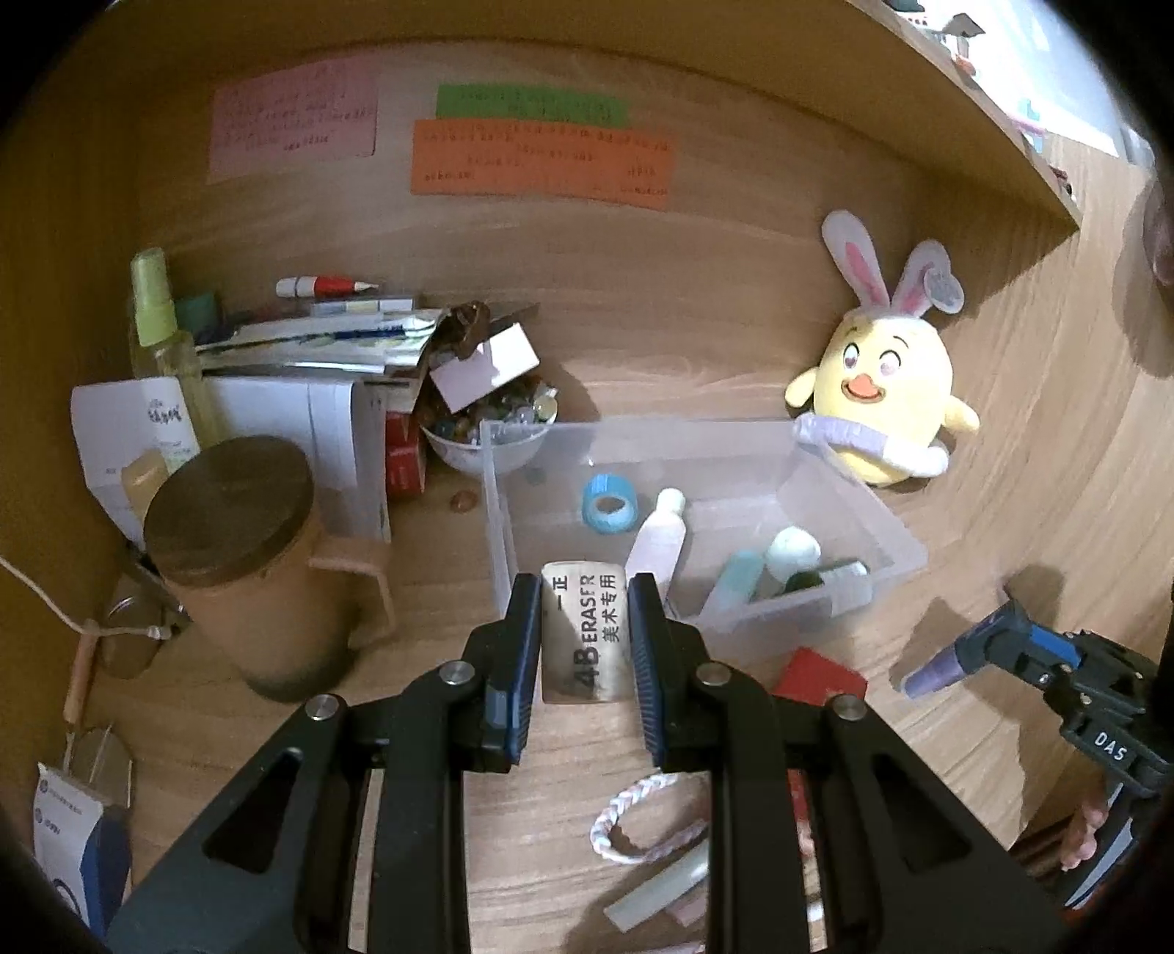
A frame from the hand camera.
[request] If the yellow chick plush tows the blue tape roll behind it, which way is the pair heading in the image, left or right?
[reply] right
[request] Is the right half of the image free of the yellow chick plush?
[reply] no
